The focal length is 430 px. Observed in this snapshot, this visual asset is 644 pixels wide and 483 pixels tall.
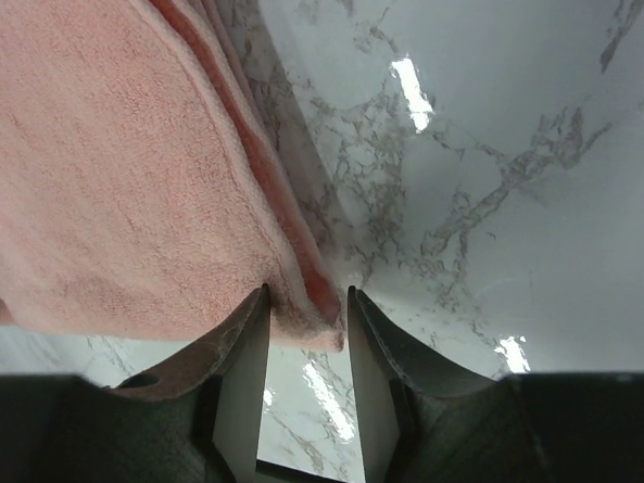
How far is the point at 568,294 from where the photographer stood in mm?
120

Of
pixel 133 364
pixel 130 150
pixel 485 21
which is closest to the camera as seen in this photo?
pixel 485 21

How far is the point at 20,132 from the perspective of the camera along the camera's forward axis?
19.3 cm

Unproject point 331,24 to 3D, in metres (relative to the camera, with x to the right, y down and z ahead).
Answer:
(0.003, -0.060, 0.116)

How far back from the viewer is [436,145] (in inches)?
4.65

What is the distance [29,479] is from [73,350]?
0.415 meters

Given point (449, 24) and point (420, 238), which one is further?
point (420, 238)

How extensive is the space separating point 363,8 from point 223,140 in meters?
0.057

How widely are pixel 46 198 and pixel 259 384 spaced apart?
16.3 centimetres

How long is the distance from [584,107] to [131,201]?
160mm

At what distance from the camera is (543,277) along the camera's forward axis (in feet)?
0.396

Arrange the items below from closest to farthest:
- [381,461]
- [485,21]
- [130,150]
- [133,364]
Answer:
[381,461]
[485,21]
[130,150]
[133,364]

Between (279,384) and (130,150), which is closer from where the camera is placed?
(130,150)

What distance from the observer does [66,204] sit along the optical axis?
7.91 inches

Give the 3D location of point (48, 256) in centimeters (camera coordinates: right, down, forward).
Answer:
(-15.6, 0.9, 23.6)

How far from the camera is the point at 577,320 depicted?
12.2 cm

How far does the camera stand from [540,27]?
93 millimetres

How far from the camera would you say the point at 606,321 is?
4.64 inches

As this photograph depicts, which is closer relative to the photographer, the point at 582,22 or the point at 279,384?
the point at 582,22

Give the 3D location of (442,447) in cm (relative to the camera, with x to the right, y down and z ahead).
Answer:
(1.5, 2.5, 5.2)

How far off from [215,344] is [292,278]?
0.054m

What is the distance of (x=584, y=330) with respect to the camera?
0.401 feet

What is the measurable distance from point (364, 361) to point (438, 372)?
0.089 feet
